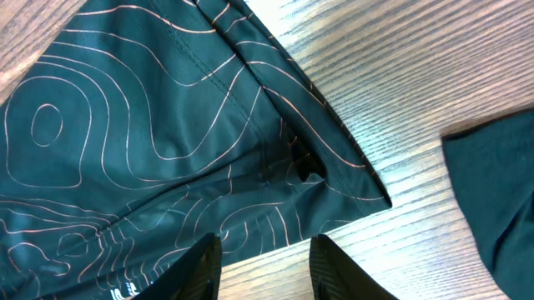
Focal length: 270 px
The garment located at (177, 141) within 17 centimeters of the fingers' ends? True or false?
true
